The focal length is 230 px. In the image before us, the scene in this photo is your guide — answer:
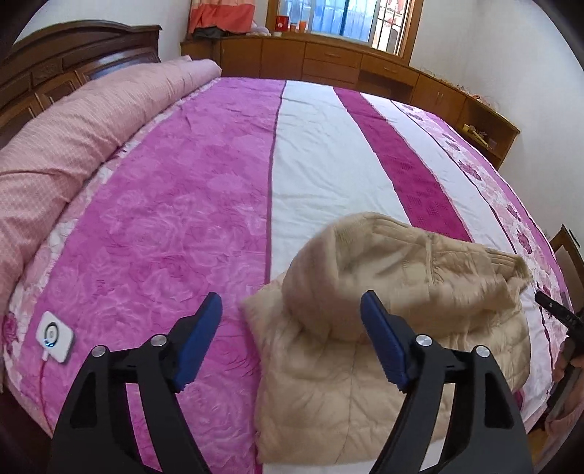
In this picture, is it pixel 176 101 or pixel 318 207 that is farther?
pixel 176 101

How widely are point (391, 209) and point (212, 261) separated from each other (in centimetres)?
35.5

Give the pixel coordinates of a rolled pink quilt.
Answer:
(72,135)

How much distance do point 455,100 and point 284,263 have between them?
7.614ft

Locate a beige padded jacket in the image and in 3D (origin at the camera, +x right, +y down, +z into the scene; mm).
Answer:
(406,291), at (104, 47, 178)

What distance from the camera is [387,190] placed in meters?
0.47

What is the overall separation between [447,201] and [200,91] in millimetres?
1154

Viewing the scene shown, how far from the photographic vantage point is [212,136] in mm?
545

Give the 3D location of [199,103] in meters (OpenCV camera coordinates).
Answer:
(-0.373, -0.562, 0.753)

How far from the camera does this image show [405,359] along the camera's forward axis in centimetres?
6.3

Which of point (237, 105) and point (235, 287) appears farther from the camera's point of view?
point (237, 105)

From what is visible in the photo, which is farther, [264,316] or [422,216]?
[422,216]

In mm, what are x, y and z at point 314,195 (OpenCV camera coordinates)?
(46, -83, 426)

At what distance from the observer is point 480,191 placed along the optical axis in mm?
555

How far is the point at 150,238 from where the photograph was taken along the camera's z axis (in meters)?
0.32

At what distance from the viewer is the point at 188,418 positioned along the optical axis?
16.9 cm

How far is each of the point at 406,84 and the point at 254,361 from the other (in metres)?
2.44

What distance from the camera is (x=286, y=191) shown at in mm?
425

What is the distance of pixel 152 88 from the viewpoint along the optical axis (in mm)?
546
